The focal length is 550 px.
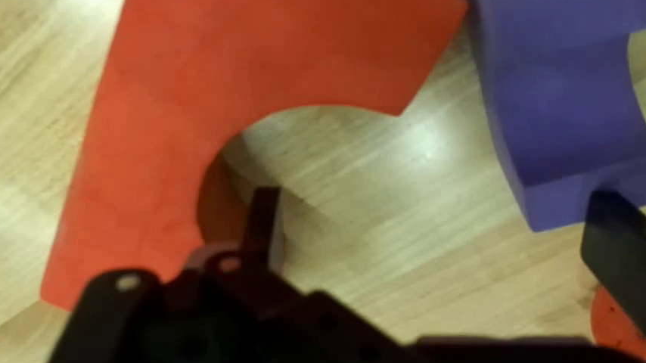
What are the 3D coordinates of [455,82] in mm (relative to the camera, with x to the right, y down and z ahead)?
(43, -32, 176)

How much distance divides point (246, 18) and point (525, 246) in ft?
0.46

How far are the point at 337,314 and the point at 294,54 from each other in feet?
0.23

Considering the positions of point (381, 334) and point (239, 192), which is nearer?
point (381, 334)

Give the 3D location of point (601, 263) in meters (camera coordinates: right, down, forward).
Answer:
(0.076, 0.022, 0.151)

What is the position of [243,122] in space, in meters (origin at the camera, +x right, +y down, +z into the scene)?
(-0.021, -0.016, 0.147)

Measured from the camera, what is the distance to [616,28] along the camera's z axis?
4.83 inches

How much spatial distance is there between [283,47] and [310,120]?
0.06 meters

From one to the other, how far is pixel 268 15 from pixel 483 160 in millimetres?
98

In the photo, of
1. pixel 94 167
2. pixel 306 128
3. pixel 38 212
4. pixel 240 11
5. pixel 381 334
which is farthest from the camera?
pixel 38 212

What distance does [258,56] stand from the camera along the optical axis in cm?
13.7

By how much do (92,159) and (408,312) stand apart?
5.61 inches

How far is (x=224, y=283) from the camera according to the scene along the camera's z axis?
109 mm

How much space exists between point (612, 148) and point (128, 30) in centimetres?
12.8

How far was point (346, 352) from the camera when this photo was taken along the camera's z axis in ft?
0.28

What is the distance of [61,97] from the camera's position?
0.19 meters

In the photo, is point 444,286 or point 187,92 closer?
point 187,92

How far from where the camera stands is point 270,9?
0.425 feet

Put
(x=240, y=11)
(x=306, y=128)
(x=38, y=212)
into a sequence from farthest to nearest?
(x=38, y=212), (x=306, y=128), (x=240, y=11)

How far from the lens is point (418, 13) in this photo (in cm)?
12.8

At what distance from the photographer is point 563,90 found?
0.476 ft

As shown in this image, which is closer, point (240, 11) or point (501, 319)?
point (240, 11)

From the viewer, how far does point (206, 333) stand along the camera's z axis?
11.4 cm
